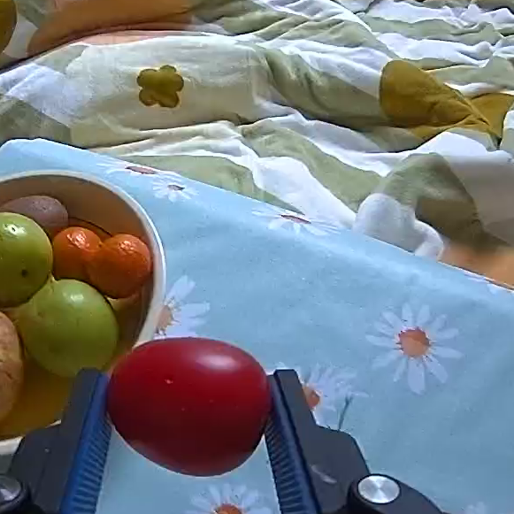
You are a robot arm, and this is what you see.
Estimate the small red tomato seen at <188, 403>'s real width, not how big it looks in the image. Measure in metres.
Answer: About 0.033 m.
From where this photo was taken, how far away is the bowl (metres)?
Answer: About 0.355 m from the camera.
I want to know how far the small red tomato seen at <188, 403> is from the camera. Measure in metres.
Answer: It's about 0.103 m away.
